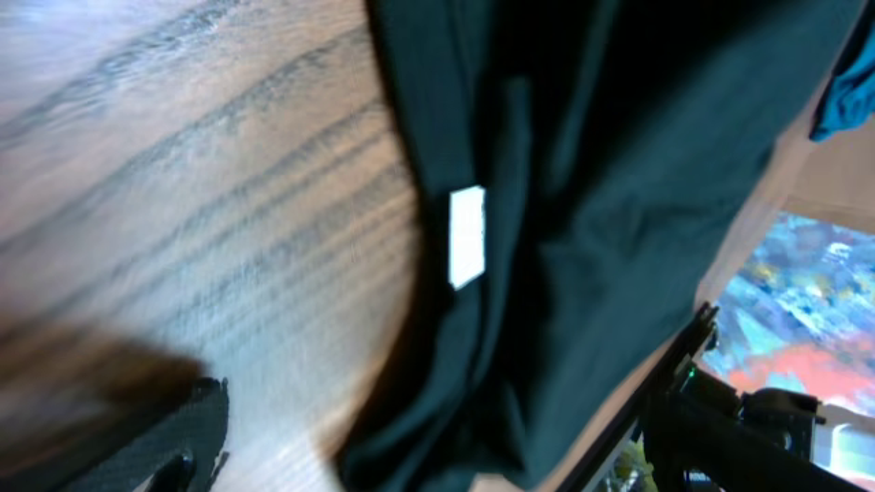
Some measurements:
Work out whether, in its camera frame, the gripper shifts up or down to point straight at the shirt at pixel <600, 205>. Up
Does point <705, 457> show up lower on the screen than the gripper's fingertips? Yes
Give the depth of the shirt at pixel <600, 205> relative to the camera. Roughly 0.130m
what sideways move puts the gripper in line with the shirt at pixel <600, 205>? 0.048m to the right
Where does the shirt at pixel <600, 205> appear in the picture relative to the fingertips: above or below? Above
